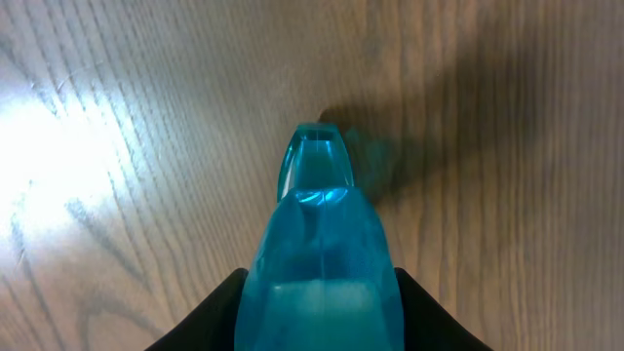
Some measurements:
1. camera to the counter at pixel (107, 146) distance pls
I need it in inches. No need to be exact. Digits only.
8
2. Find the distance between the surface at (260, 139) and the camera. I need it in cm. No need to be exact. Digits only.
20
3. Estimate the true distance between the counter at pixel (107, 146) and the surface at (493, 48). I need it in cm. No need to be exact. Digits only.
24
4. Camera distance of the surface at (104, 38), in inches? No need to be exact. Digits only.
7
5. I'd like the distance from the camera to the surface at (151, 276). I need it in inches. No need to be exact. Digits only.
9
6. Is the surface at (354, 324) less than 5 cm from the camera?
No
